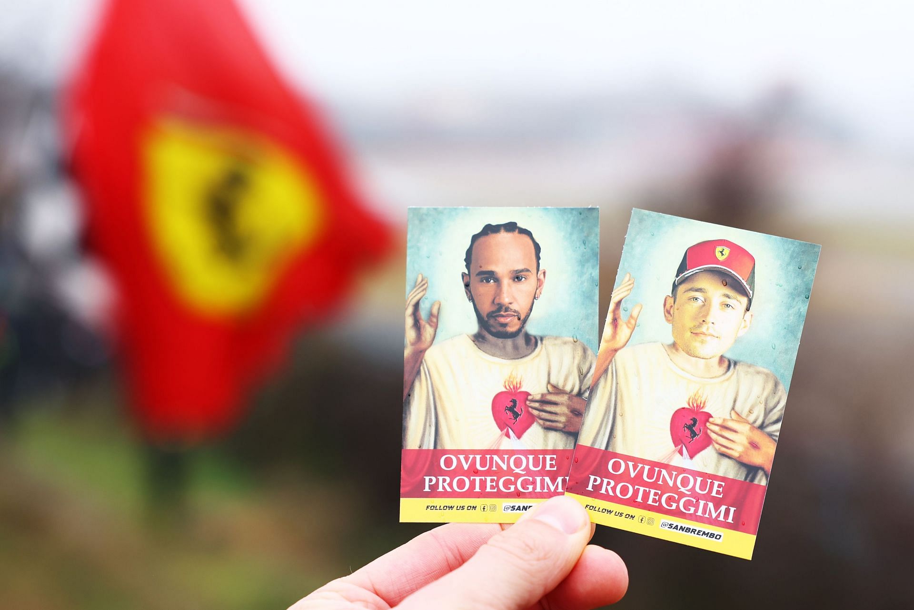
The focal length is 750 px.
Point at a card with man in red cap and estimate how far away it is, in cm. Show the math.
Position in the image: (694, 380)
Opposite edges: (658, 536), (727, 229)
Size in the image = sqrt((727 - 658)^2 + (536 - 229)^2) = 315 px
Real size: about 8.5 cm
Depth = focal length * real size / size in the image = 750 * 8.5 / 315 = 20.2 cm
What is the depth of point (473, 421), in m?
0.21
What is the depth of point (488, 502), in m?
0.20
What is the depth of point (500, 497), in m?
0.20
